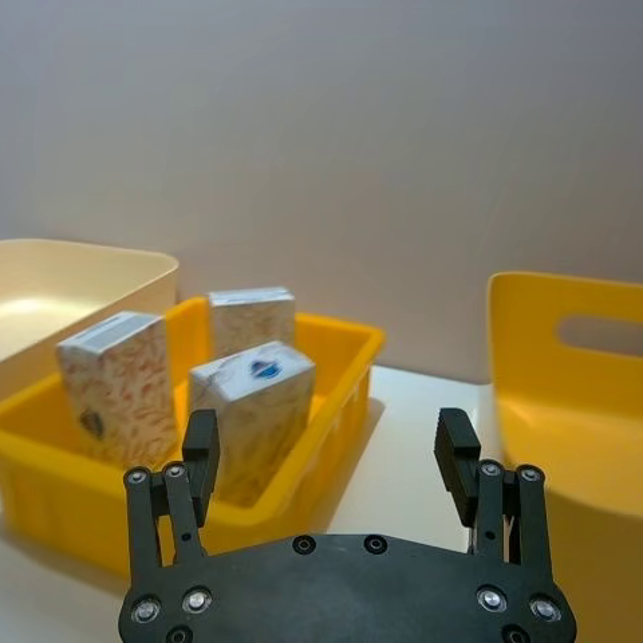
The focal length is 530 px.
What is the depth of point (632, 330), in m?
0.43
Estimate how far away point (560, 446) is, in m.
0.41
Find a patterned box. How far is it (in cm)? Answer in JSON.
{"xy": [114, 365], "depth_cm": 30.3}
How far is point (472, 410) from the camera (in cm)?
45.2
